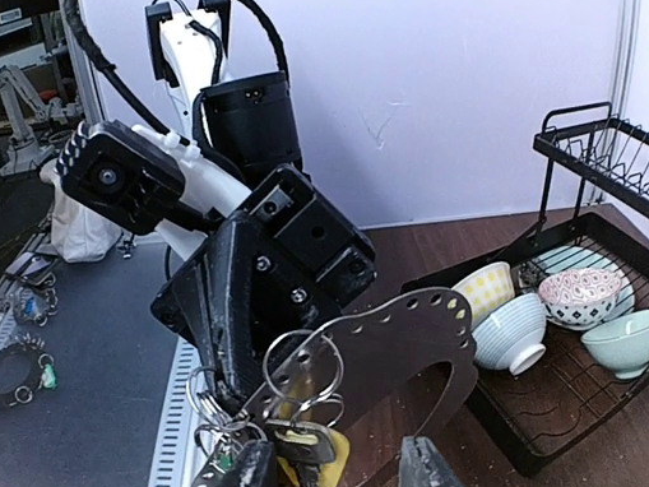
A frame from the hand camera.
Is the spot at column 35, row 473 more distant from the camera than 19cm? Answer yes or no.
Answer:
Yes
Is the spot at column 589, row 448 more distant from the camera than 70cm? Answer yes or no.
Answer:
No
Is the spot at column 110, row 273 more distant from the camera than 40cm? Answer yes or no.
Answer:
Yes
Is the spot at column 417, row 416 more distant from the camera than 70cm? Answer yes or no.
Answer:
No
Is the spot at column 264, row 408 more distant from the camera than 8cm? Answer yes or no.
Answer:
Yes
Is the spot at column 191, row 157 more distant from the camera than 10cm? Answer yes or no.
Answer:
Yes
